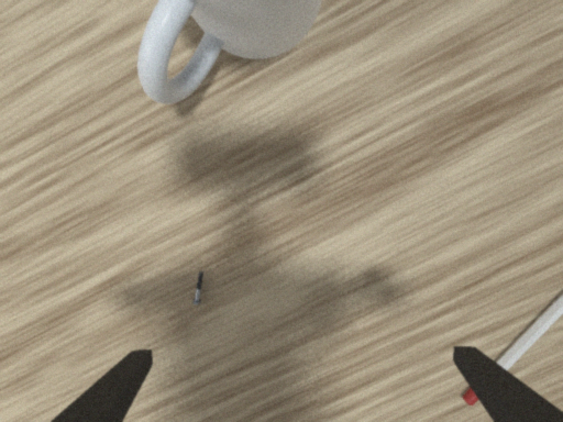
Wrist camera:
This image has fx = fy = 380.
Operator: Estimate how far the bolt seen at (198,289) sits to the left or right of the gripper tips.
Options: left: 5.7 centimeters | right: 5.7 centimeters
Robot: left: 5.7 centimeters
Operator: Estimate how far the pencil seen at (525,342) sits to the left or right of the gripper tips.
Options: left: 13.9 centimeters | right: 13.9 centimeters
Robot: right: 13.9 centimeters
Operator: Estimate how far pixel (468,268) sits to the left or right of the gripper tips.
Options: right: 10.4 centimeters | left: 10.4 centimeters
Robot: right: 10.4 centimeters
